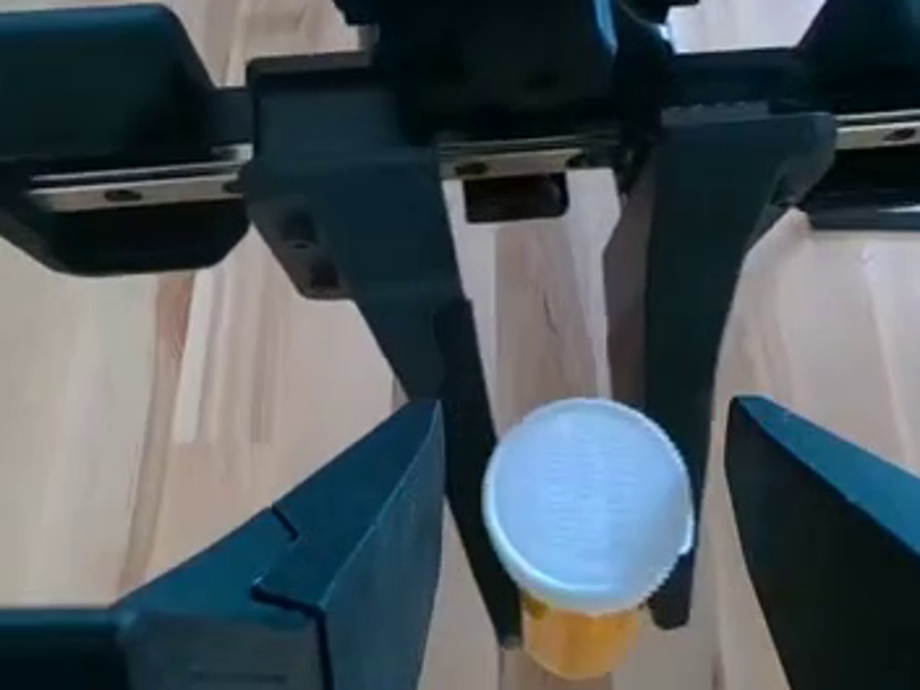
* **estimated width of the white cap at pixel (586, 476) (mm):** 25
